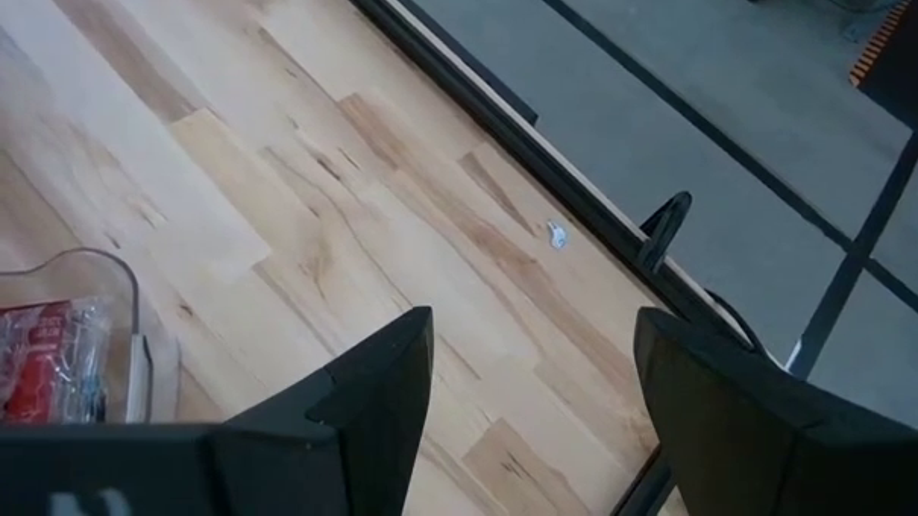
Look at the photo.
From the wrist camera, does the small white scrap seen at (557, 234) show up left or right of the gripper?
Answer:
right
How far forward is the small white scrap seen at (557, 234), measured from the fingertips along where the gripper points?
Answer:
0.339 m
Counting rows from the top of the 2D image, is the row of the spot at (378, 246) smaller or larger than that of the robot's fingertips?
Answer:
smaller
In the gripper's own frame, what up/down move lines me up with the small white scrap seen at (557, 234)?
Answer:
0.097 m down
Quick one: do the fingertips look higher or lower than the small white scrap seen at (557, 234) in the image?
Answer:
lower
